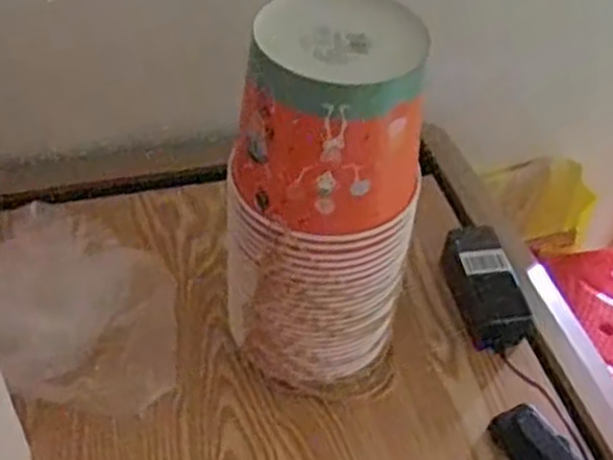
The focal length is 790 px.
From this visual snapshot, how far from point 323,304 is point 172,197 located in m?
0.328

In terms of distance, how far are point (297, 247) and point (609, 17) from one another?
90.5cm

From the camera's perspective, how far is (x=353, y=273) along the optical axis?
0.652 m

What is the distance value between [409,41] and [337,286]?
0.671 ft

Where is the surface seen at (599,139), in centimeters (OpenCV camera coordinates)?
(50.4, -15.5, 136.3)

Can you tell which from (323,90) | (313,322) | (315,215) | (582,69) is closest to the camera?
(323,90)

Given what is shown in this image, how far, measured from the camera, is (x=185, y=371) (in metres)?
0.742

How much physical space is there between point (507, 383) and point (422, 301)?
0.125 metres

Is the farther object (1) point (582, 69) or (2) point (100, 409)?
(1) point (582, 69)

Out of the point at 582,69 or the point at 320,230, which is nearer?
the point at 320,230

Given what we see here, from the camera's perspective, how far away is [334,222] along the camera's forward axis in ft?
1.998

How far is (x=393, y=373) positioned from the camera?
771 mm

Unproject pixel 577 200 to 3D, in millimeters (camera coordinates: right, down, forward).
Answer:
(429, -46, 1255)

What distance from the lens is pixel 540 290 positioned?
90.7cm

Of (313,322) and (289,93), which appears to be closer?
(289,93)

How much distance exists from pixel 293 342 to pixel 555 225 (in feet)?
2.251

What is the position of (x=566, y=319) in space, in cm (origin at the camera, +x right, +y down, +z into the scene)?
(28.3, 9.8, 85.8)

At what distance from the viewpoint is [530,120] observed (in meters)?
1.393

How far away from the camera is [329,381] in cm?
75.5

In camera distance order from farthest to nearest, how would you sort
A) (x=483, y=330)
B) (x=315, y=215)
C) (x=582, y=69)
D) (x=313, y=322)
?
(x=582, y=69) > (x=483, y=330) > (x=313, y=322) > (x=315, y=215)

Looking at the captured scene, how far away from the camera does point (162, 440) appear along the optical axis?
70.0cm

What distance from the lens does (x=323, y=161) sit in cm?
57.2
